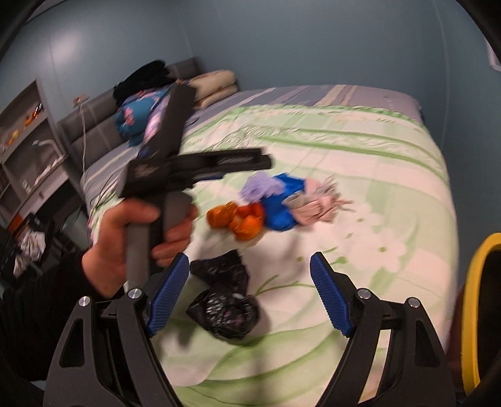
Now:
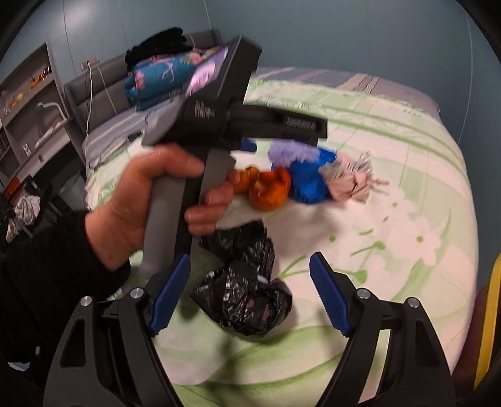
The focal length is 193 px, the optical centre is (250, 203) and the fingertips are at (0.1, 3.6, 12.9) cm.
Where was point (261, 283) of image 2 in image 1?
[237, 298]
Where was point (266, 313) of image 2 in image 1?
[239, 320]
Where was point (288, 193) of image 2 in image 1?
[263, 223]
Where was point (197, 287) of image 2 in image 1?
[191, 305]
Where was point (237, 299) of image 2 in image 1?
[217, 311]
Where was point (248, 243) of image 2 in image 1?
[229, 269]
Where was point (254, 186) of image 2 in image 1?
[233, 220]
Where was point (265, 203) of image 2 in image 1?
[242, 234]
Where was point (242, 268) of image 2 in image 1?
[221, 288]
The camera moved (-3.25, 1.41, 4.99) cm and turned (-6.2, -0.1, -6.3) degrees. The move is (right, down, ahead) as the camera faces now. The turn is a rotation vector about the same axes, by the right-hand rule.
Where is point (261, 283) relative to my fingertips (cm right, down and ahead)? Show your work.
In image 1: (237, 298)
Lens distortion: too large to triangulate
Depth by eye ≈ 14.0 cm
Right of the camera ≈ 0.9 cm
Down from the camera ≈ 6.2 cm
From the fingertips = (right, down, depth) - fingertips = (0.9, 6.2, 14.0) - (0.1, 3.6, 12.9) = (0.8, 2.6, 1.1) cm
Would the fingertips close on that exact spot? no
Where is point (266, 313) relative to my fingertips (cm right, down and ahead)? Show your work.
In image 1: (239, 320)
Lens distortion: too large to triangulate
Depth by eye ≈ 12.0 cm
Right of the camera ≈ 1.2 cm
Down from the camera ≈ 7.8 cm
From the fingertips = (right, down, depth) - fingertips = (1.2, 7.8, 12.0) - (0.1, 3.6, 12.9) = (1.1, 4.2, -0.9) cm
Would the fingertips close on that exact spot? no
